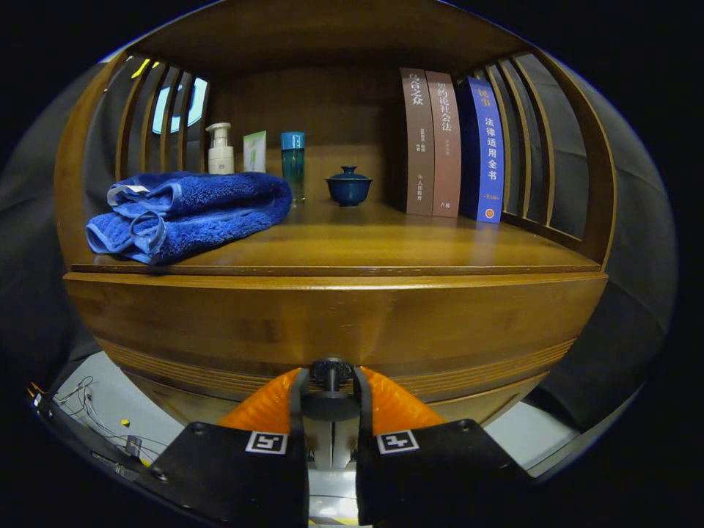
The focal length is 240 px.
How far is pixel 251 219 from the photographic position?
197mm

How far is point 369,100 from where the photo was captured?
0.365 metres

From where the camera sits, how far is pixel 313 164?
0.419 meters

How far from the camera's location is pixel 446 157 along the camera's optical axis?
274mm

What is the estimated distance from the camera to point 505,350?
135mm

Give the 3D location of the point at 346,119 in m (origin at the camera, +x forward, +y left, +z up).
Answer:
(0.384, 0.004, 0.319)

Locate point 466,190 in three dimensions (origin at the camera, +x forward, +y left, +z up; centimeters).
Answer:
(30.9, -16.9, 12.4)

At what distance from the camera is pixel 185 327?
11.5 centimetres

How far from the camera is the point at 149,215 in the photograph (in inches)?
4.65

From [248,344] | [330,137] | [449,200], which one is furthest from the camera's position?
[330,137]

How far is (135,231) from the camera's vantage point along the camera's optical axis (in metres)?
0.114

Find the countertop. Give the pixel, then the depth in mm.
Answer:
[372, 246], 165 mm

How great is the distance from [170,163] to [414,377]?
0.447m

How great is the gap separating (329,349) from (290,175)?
12.38 inches

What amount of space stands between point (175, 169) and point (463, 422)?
0.471 metres

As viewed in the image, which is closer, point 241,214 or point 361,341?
point 361,341

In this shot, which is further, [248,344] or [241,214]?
[241,214]

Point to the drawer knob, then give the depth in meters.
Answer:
(331, 372), 0.119 meters

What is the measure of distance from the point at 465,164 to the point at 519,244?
181 mm
